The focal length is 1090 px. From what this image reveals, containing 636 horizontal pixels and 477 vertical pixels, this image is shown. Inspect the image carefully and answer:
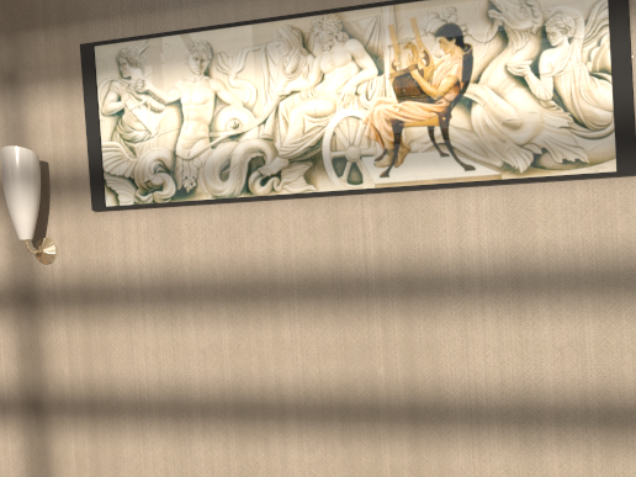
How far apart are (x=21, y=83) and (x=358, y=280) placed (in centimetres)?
121

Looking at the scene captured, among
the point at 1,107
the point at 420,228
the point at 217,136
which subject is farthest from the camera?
the point at 1,107

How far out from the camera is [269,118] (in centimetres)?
297

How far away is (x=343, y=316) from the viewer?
9.65 ft

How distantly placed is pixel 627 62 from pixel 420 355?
2.94 ft

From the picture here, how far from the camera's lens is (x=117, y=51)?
3134 millimetres

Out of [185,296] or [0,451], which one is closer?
[185,296]

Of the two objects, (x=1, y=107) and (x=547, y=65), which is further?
(x=1, y=107)

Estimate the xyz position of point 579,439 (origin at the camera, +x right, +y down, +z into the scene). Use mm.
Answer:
(649, 499, 2732)

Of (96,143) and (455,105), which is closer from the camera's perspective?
(455,105)

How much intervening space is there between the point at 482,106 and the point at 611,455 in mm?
918

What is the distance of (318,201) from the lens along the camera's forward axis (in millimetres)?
2949

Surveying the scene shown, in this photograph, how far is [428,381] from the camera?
2.87 meters

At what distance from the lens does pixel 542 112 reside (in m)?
2.71

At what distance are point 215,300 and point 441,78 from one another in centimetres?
89

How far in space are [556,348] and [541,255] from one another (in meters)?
0.23

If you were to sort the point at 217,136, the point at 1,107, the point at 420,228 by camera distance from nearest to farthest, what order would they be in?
the point at 420,228, the point at 217,136, the point at 1,107

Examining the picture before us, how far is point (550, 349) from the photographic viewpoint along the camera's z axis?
9.01ft

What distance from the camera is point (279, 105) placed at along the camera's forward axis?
2.96 meters

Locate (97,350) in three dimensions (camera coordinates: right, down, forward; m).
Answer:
(-0.66, 0.33, 3.23)

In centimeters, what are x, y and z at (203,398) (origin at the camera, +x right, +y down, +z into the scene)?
(-33, 46, 311)

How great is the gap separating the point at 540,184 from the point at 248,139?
0.80 m

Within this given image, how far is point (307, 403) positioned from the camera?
2.99m
